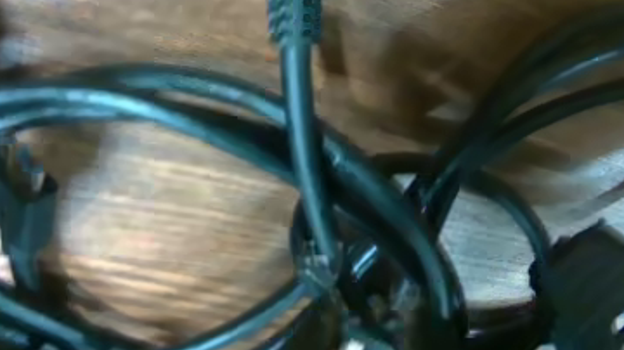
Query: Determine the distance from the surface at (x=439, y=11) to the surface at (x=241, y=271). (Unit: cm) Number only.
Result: 9.0
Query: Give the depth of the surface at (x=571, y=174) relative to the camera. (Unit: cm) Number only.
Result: 15.9
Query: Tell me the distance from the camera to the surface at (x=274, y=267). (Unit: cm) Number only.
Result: 16.5
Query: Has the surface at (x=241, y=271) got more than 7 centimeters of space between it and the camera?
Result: yes
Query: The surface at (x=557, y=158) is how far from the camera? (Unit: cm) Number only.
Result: 15.4
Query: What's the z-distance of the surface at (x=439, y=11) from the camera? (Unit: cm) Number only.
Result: 12.1
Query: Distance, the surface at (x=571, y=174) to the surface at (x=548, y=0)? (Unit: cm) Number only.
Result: 5.8
